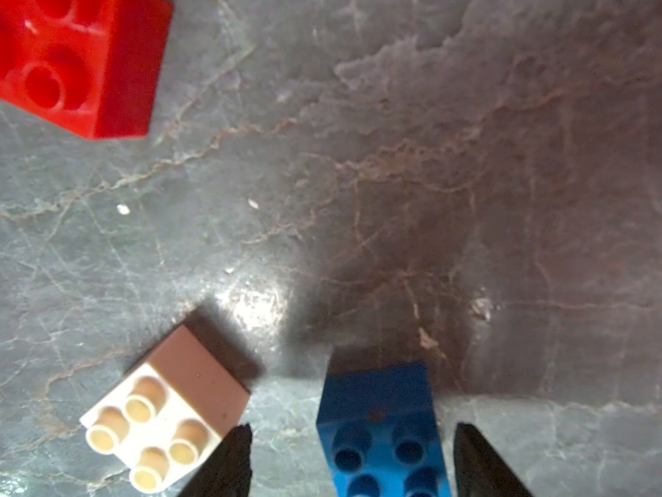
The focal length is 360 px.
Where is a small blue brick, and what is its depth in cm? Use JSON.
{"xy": [376, 423], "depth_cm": 9.3}
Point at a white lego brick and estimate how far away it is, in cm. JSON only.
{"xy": [179, 375], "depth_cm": 10.1}
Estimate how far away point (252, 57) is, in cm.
8.8
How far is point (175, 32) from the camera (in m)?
0.088
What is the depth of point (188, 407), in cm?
9.8
